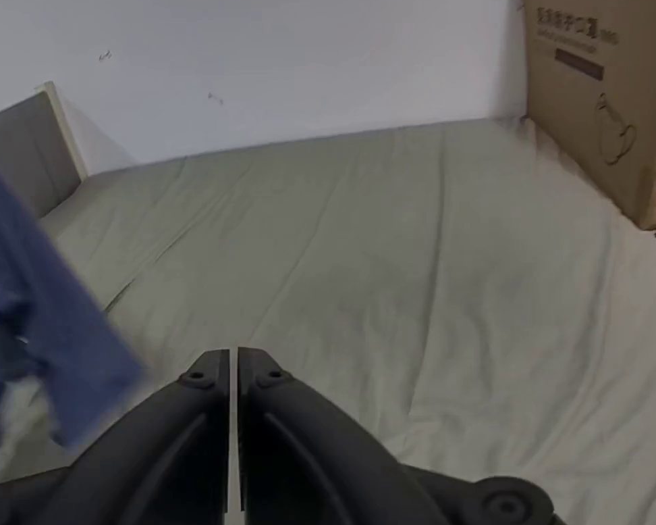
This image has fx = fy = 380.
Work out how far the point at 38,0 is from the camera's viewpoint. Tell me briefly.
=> Seen from the camera, the point at 38,0 lies at a depth of 30.8 in.
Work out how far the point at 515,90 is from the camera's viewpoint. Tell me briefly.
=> Seen from the camera, the point at 515,90 lies at a depth of 38.8 in.
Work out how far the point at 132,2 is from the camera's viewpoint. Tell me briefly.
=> Seen from the camera, the point at 132,2 lies at a depth of 32.7 in.
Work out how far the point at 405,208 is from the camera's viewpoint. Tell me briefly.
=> Seen from the camera, the point at 405,208 lies at a depth of 27.9 in.
